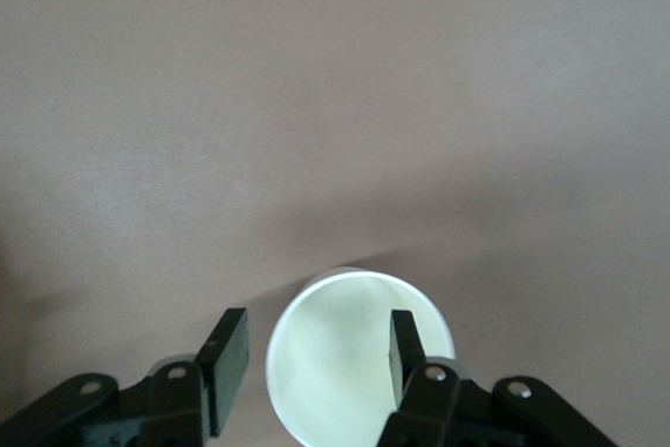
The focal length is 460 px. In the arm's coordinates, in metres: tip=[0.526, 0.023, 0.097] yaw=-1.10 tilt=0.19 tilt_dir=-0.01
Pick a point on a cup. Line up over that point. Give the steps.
Cup: pixel (330, 388)
Going straight down, the gripper lands at: (313, 298)
Gap right in the image: about 0.008 m
Gap up in the image: about -0.043 m
Image right, in the arm's axes = (cos(yaw), sin(yaw)) = (cos(-1.10), sin(-1.10)) = (0.454, -0.891)
Image up, in the arm's axes = (-sin(yaw), cos(yaw)) = (0.891, 0.454)
Move = gap right * image right + gap up * image up = 0.008 * (0.454, -0.891) + (-0.043) * (0.891, 0.454) = (-0.035, -0.027) m
Target = tip + move = (0.526, 0.023) + (-0.035, -0.027) = (0.491, -0.004) m
Length of the move = sqrt((-0.035)^2 + (-0.027)^2) = 0.044 m
Already lined up (within 0.02 m)? 0.044 >= 0.02, so no
